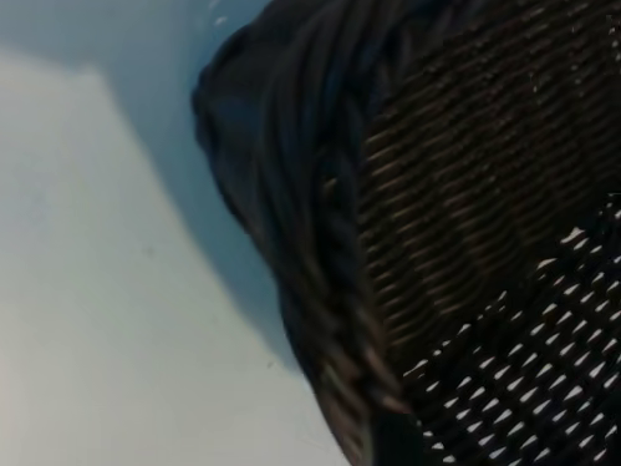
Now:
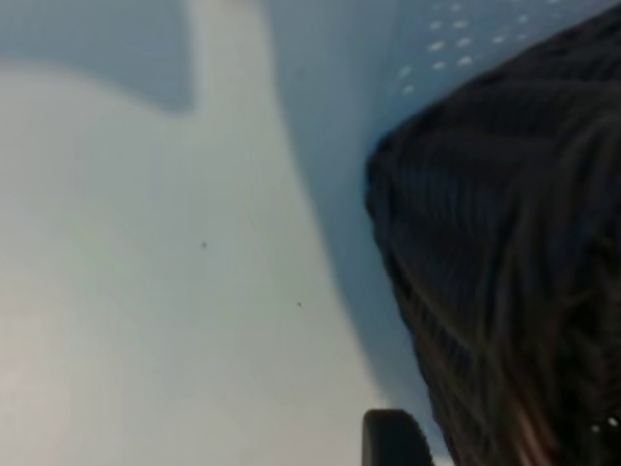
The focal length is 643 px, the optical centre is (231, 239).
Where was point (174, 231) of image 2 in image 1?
[24, 171]
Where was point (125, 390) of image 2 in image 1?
[7, 338]
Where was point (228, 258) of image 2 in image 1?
[85, 192]
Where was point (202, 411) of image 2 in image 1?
[90, 347]
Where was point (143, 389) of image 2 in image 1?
[26, 334]
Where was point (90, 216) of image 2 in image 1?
out of view
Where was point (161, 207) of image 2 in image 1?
[4, 149]
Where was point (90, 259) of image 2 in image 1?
out of view
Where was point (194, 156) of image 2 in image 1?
[28, 93]
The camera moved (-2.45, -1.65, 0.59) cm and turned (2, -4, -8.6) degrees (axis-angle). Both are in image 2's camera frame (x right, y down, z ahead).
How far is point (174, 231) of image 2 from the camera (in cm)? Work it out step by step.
Same point in image 1: (24, 171)
Lens distortion: small
Without the rotation = (24, 171) rotated by (-2, 4, 8.6) degrees = (84, 168)
Disparity in x = 84 − 174 = -90 px
Pixels from centre = 84 − 231 = -147 px
Depth = (focal length × move right − pixels from centre × move ahead) / disparity = (643 × (-2.45) − (-147) × 0.59) / (-90) = (-1575.35 − (-86.73)) / (-90) = -1488.62 / (-90) = 16.5 cm
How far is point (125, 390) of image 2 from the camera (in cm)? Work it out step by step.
Same point in image 1: (7, 338)
Lens distortion: small
Without the rotation = (7, 338) rotated by (-2, 4, 8.6) degrees = (41, 328)
Disparity in x = 41 − 125 = -84 px
Pixels from centre = 41 − 231 = -190 px
Depth = (focal length × move right − pixels from centre × move ahead) / disparity = (643 × (-2.45) − (-190) × 0.59) / (-84) = (-1575.35 − (-112.1)) / (-84) = -1463.25 / (-84) = 17.4 cm
